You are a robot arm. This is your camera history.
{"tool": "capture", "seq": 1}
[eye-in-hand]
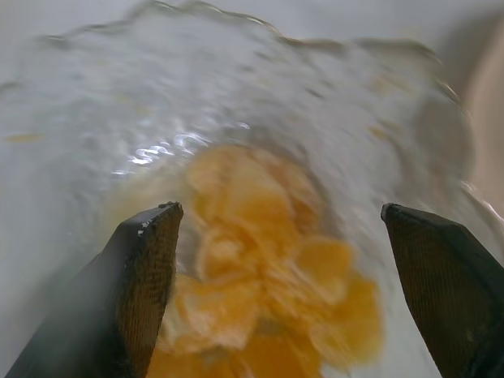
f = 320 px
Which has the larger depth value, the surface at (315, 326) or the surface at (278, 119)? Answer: surface at (278, 119)
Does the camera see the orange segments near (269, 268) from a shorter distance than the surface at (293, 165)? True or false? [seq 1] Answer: true
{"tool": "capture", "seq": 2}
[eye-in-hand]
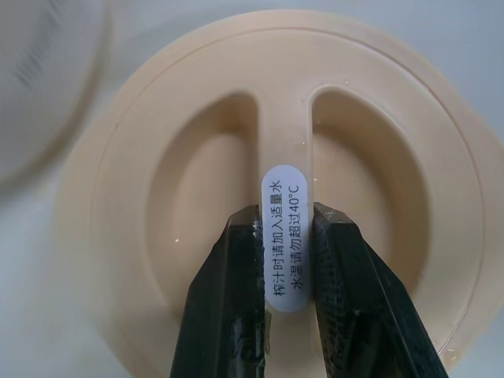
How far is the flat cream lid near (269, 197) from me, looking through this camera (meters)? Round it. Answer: 0.09
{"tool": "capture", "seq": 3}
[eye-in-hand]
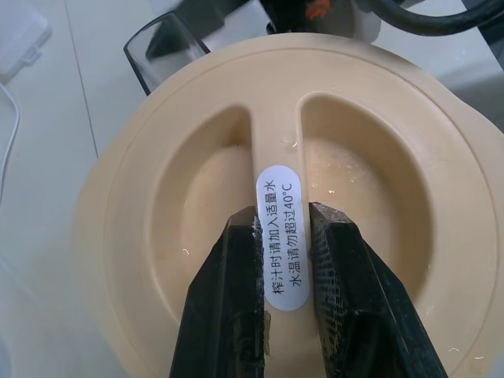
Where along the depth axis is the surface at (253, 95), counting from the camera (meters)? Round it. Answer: 0.11
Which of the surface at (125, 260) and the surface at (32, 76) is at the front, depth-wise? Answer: surface at (125, 260)
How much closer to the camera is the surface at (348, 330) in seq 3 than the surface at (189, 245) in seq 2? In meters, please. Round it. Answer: 0.05
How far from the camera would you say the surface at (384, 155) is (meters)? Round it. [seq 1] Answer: 0.15
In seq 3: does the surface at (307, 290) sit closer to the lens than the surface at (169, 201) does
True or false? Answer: true
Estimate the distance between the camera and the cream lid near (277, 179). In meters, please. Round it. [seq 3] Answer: 0.10
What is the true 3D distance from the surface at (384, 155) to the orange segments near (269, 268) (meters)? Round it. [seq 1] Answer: 0.08
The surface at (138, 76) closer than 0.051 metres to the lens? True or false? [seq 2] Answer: false
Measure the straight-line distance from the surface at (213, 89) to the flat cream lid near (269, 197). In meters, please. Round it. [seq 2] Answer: 0.04
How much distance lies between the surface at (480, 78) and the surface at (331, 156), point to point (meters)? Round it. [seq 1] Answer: 0.07
